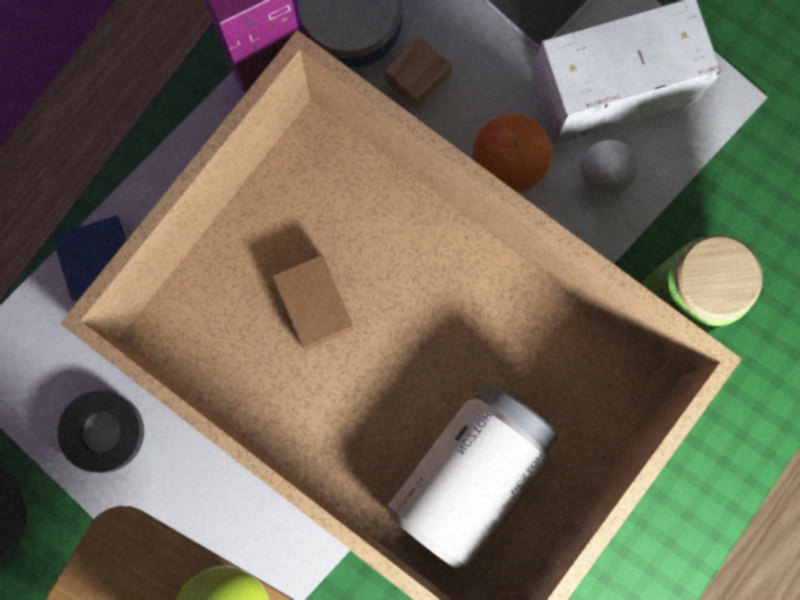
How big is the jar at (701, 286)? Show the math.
Physical span ≈ 6.3 cm
Opposite edges: (681, 314), (737, 239)
Apparent span = sqrt((737 - 681)^2 + (314 - 239)^2) = 94 px
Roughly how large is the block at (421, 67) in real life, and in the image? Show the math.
Physical span ≈ 4.3 cm
Opposite edges: (398, 92), (437, 51)
Apparent span = sqrt((437 - 398)^2 + (92 - 51)^2) = 57 px
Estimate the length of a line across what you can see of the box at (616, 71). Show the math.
Physical span ≈ 13.3 cm
Opposite edges: (539, 95), (711, 44)
Apparent span = sqrt((711 - 539)^2 + (95 - 44)^2) = 179 px
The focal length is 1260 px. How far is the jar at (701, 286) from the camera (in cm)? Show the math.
Distance from the camera = focal length * physical span / apparent span = 1260 * 6.3 / 94 = 84.4 cm
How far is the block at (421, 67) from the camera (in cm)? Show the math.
Distance from the camera = focal length * physical span / apparent span = 1260 * 4.3 / 57 = 95.1 cm
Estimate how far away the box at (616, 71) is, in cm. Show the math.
Distance from the camera = focal length * physical span / apparent span = 1260 * 13.3 / 179 = 93.6 cm
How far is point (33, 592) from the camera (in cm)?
94.6
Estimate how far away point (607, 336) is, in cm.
97.1
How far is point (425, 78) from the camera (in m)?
0.974
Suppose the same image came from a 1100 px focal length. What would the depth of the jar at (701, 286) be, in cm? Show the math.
Distance from the camera = focal length * physical span / apparent span = 1100 * 6.3 / 94 = 73.7 cm
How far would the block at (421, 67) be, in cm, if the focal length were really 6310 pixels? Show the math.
Distance from the camera = focal length * physical span / apparent span = 6310 * 4.3 / 57 = 476.0 cm
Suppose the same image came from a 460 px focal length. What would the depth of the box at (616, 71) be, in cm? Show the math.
Distance from the camera = focal length * physical span / apparent span = 460 * 13.3 / 179 = 34.2 cm
